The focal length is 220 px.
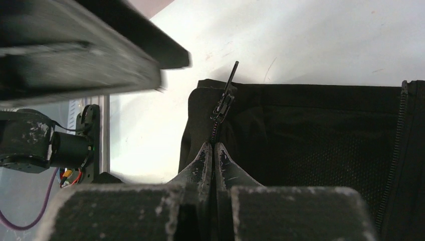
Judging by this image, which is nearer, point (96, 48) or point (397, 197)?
point (96, 48)

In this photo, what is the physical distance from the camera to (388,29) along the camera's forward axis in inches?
8.65

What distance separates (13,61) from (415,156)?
228 mm

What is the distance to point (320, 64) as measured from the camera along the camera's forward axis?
24.6cm

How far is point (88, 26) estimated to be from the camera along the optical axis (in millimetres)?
94

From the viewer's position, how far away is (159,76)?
104 mm

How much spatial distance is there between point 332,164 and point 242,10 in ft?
0.821

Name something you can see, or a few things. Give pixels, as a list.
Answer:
- zipper slider (225, 98)

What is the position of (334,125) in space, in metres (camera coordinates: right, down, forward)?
(0.123, 0.005, 0.219)

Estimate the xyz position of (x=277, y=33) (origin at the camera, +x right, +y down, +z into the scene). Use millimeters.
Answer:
(83, -116, 286)

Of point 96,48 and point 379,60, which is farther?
point 379,60

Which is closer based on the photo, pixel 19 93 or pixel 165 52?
pixel 19 93

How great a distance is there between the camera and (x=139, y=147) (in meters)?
0.362

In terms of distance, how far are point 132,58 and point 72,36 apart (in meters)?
0.027

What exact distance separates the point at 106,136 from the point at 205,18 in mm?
286

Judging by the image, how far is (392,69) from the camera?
20.9 centimetres

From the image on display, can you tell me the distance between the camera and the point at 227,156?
11.4 centimetres

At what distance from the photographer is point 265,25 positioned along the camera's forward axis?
0.978 feet
